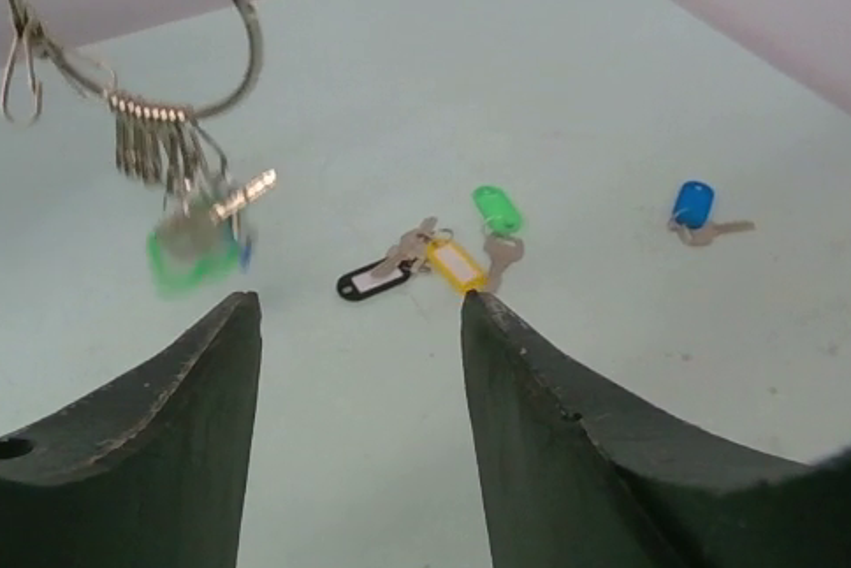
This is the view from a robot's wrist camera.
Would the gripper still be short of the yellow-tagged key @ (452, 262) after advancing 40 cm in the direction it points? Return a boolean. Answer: false
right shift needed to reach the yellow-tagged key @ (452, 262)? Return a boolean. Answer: true
